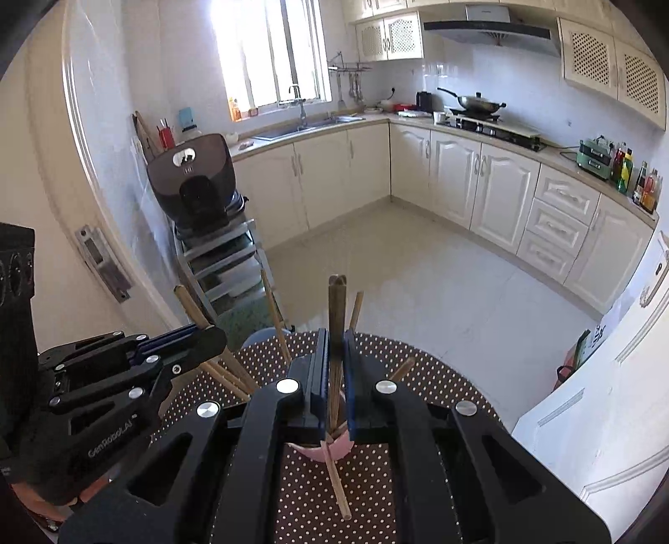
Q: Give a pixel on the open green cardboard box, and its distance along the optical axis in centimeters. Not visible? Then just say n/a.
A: n/a
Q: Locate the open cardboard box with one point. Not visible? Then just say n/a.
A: n/a
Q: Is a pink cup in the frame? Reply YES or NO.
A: YES
